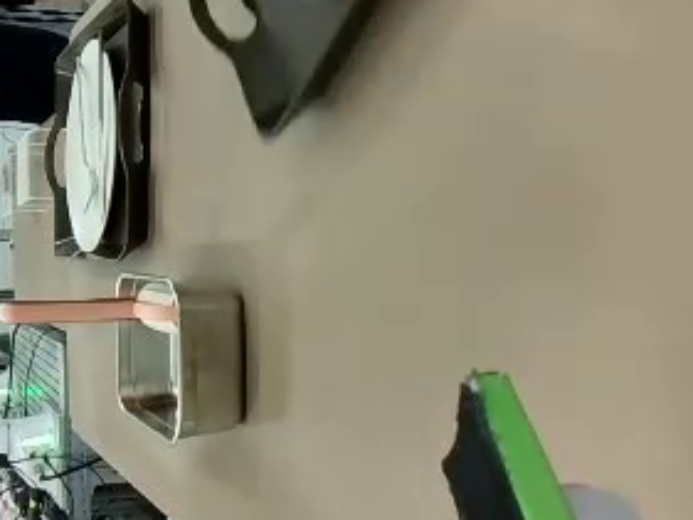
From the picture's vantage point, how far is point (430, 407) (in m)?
0.47

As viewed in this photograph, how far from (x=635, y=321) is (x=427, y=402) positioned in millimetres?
153

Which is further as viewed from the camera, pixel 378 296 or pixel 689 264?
pixel 378 296

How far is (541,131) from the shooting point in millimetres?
387

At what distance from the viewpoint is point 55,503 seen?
84.15 inches

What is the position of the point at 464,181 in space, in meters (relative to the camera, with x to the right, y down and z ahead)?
(0.059, -0.038, 0.437)

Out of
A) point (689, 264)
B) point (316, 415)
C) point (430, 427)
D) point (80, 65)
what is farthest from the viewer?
point (80, 65)

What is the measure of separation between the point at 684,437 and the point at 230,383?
1.330 ft

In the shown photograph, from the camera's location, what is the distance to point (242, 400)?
2.216 feet

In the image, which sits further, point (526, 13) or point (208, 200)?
point (208, 200)

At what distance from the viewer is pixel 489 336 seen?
422 mm

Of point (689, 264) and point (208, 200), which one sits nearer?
point (689, 264)

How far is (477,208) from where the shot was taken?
0.43 m

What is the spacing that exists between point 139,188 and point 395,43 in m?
0.47

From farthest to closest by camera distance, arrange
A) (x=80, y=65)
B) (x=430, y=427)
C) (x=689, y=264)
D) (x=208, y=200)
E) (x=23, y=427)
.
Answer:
(x=23, y=427)
(x=80, y=65)
(x=208, y=200)
(x=430, y=427)
(x=689, y=264)

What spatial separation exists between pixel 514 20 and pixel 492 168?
7.0cm

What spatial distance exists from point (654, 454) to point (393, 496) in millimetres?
195

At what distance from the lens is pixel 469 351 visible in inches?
17.10

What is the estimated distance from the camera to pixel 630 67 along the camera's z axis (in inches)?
13.34

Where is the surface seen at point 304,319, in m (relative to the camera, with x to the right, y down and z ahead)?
(-0.027, 0.039, 0.589)

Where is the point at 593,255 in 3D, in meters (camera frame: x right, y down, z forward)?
(0.102, -0.001, 0.360)

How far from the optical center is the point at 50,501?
7.076 feet

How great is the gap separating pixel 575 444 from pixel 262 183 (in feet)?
1.14
